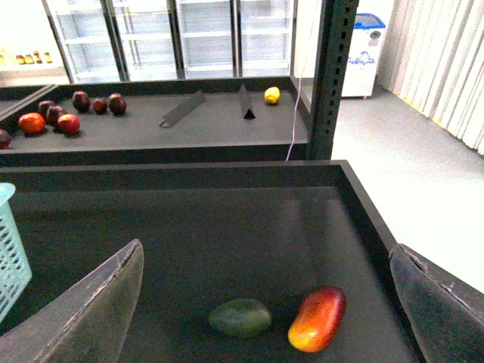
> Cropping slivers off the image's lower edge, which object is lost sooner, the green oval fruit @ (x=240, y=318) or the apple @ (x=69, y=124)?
the green oval fruit
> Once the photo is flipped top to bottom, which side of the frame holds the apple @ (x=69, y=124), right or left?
left
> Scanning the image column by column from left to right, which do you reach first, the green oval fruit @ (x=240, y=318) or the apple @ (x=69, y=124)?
the apple
